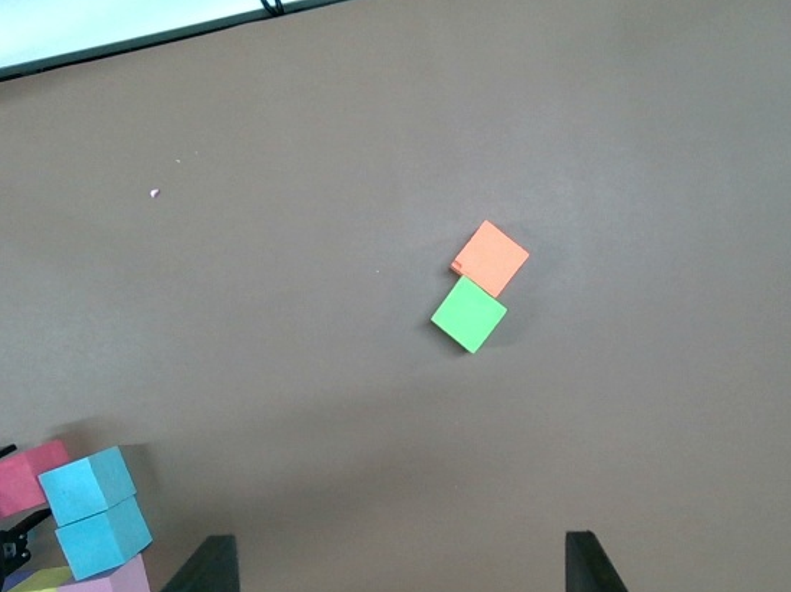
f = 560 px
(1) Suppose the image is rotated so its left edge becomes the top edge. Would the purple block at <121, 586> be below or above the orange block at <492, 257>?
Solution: Above
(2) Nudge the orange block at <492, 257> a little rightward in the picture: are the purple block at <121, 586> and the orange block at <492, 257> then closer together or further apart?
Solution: Further apart
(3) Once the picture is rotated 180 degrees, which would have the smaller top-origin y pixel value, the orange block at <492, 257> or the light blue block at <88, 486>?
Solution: The light blue block
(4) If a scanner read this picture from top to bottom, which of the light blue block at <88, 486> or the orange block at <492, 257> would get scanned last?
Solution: The light blue block
